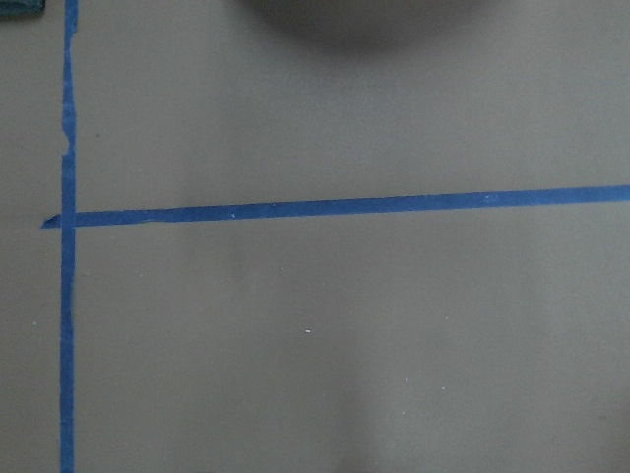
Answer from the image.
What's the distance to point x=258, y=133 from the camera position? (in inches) Somewhere near 11.9 inches.
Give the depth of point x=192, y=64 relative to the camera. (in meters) 0.309 meters from the camera.
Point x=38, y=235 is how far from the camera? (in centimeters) Somewhere near 30.7 centimeters.
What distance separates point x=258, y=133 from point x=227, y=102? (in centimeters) About 3.0 centimeters.
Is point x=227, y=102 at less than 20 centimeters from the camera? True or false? false
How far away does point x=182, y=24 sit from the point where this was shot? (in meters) 0.312 meters.
